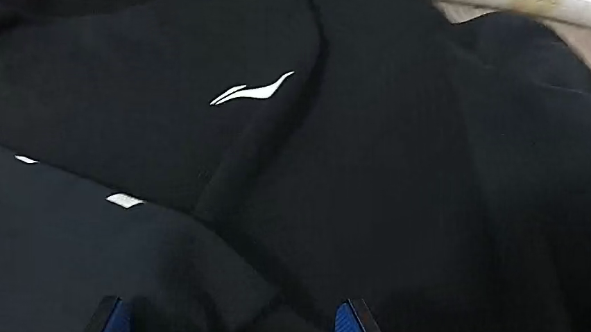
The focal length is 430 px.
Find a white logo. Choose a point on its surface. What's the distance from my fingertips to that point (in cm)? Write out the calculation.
Where the fingertips would meet: at (236, 312), depth ≈ 12.9 cm
White logo: at (264, 92), depth ≈ 20.4 cm
Forward = object depth - fingertip depth = 20.4 - 12.9 = 7.5 cm
Right of the fingertips ≈ 1.4 cm
Down from the fingertips ≈ -8.6 cm
Distance = √(forward² + right² + down²) = √(7.5² + 1.4² + (-8.6)²) = 11.5 cm
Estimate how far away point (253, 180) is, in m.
0.176
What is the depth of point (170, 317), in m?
0.126
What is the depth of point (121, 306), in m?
0.112
